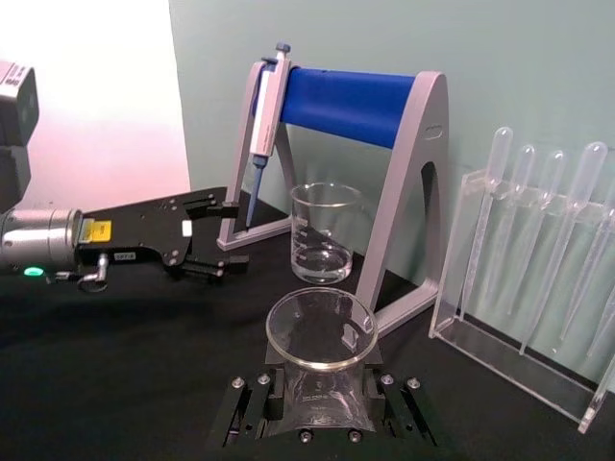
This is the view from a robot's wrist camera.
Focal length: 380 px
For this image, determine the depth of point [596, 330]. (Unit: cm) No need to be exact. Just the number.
36
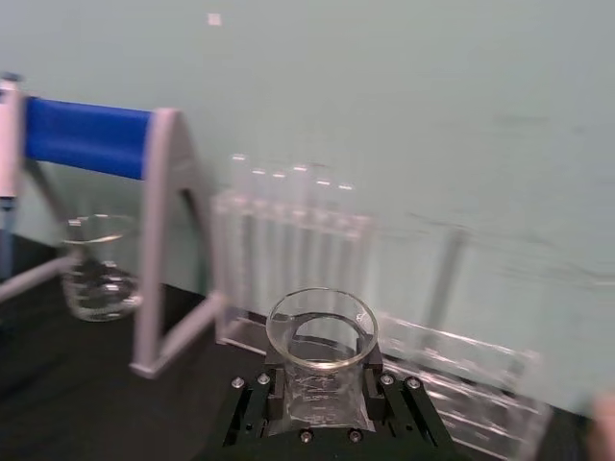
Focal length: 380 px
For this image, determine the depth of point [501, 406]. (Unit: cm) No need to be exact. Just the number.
38
